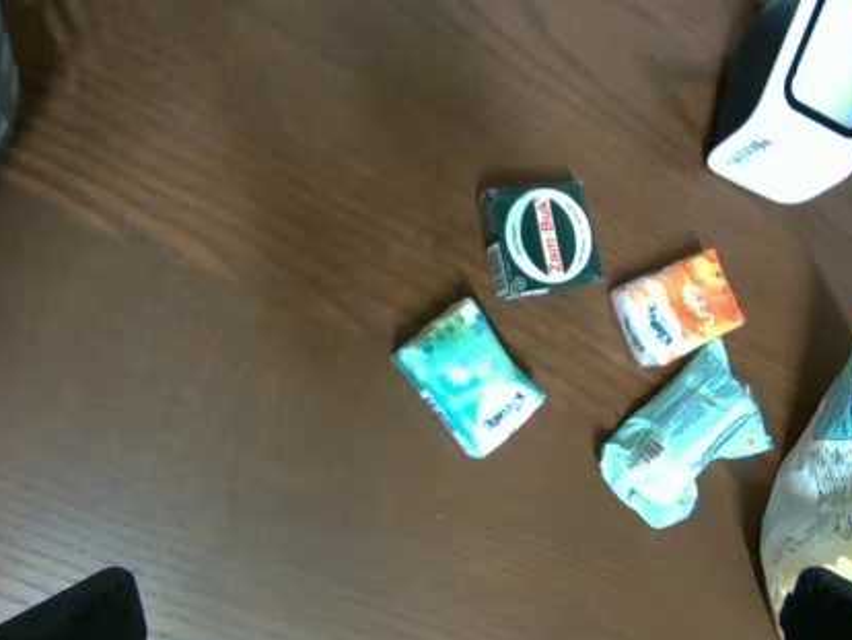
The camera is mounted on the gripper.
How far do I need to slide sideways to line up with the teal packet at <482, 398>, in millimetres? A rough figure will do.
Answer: Right by 14 mm
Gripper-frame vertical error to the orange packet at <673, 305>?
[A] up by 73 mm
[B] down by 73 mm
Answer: B
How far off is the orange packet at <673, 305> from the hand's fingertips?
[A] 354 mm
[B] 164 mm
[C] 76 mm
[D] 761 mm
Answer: A
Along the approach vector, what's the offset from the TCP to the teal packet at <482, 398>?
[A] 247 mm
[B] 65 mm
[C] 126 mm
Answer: A
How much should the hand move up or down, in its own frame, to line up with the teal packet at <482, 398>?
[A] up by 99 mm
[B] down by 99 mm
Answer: B
